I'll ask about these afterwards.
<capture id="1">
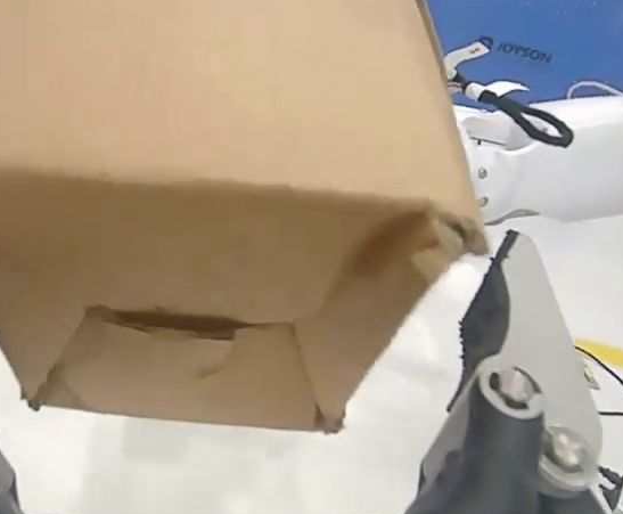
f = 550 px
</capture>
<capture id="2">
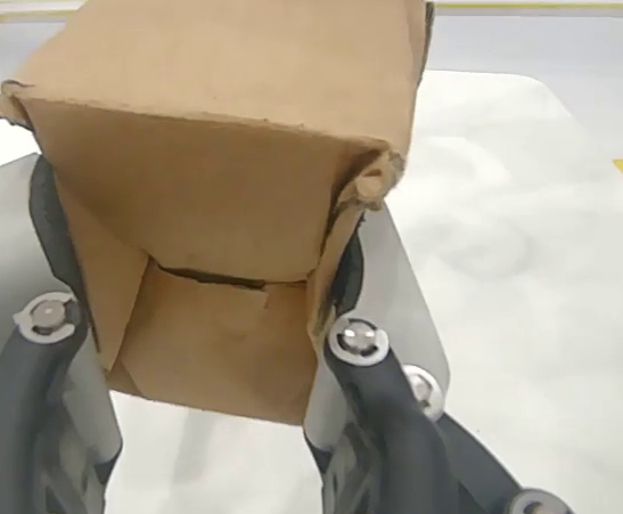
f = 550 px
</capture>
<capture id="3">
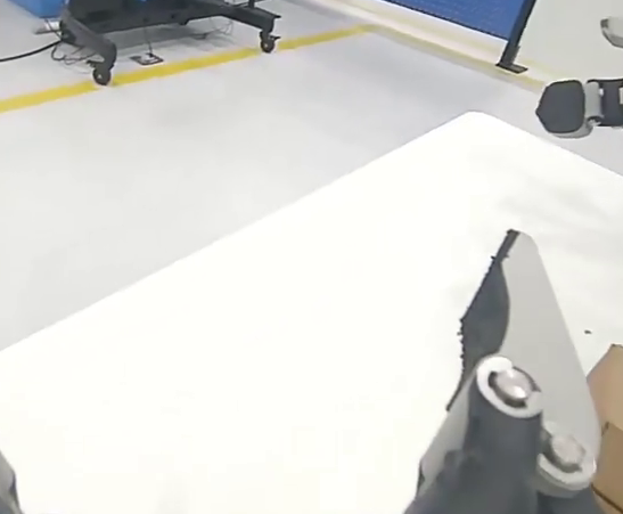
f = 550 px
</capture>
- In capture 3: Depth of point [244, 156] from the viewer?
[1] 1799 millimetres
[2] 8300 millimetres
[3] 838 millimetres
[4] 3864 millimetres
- [1] 1799 millimetres
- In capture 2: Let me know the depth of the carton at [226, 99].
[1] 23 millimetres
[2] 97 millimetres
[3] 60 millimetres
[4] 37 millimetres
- [2] 97 millimetres
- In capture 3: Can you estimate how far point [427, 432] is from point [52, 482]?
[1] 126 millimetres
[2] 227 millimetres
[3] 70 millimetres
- [2] 227 millimetres
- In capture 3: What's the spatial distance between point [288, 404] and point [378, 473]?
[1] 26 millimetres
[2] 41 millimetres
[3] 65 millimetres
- [3] 65 millimetres
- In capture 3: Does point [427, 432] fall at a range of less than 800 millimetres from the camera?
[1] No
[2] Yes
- [2] Yes
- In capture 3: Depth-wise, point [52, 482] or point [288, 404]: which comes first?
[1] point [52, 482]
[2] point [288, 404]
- [1] point [52, 482]
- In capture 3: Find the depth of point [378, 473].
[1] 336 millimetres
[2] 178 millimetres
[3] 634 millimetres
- [1] 336 millimetres
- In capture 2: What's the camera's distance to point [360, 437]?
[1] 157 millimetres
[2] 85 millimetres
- [2] 85 millimetres
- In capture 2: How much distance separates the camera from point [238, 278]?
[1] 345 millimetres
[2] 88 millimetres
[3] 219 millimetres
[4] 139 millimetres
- [4] 139 millimetres
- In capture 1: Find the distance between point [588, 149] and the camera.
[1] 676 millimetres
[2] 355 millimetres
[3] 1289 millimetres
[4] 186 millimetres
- [2] 355 millimetres
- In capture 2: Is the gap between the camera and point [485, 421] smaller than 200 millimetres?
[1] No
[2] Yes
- [1] No
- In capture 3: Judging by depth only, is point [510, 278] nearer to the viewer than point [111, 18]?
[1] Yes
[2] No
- [1] Yes
